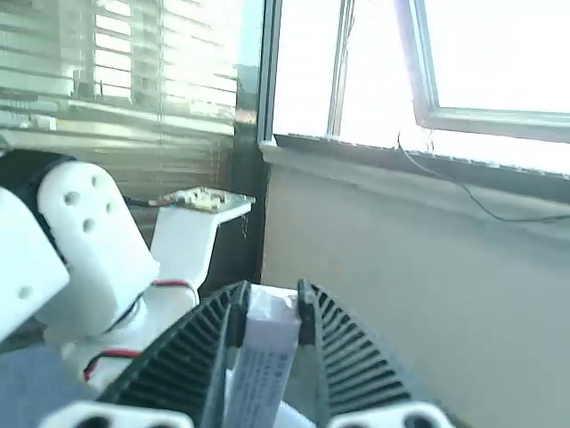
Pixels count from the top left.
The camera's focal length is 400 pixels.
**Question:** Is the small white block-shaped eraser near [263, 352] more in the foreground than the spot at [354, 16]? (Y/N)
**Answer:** Y

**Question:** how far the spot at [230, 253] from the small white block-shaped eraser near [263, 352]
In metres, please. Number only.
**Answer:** 0.621

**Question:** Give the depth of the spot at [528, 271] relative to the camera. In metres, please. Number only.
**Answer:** 0.405

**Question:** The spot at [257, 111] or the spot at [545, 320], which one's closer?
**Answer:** spot at [545, 320]

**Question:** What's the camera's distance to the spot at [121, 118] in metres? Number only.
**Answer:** 0.579

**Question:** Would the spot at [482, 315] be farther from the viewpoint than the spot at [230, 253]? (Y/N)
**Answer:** N

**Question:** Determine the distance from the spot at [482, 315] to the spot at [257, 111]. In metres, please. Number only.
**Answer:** 0.450

